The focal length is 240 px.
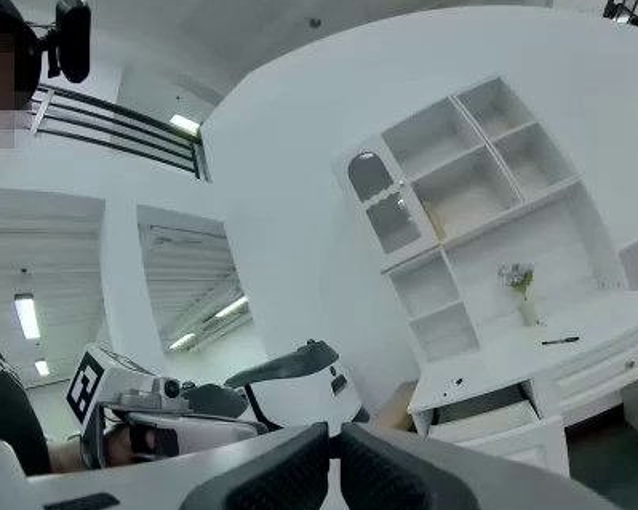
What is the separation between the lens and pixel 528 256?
1.02m

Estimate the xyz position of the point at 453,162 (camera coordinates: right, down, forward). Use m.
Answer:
(0.647, -0.477, 1.082)

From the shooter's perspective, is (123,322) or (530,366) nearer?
(530,366)

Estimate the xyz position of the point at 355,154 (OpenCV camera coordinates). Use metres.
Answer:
(0.197, -0.561, 1.309)

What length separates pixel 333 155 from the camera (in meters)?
1.73

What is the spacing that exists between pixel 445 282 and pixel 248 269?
152.9 centimetres

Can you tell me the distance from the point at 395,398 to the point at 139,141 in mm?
3199

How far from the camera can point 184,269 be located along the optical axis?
3.11 m

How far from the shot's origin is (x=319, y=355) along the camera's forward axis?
3.630 feet

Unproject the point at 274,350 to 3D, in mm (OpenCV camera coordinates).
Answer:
(-365, 755, 1788)

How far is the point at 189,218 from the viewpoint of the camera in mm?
2018

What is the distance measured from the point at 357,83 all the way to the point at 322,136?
49.6cm

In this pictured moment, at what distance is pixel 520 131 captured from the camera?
93.2 centimetres

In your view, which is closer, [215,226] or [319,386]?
[319,386]

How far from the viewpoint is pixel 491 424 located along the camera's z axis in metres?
0.57

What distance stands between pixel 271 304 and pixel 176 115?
315.1 centimetres

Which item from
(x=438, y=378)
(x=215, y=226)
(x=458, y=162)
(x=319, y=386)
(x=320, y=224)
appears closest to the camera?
(x=438, y=378)

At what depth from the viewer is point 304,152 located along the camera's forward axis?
186.4cm

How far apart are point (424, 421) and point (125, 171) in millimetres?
2508

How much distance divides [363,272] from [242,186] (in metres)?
1.42

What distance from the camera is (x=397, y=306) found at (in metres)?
1.10

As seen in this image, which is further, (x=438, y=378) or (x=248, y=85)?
(x=248, y=85)

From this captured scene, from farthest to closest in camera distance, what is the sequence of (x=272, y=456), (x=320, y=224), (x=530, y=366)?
1. (x=320, y=224)
2. (x=530, y=366)
3. (x=272, y=456)
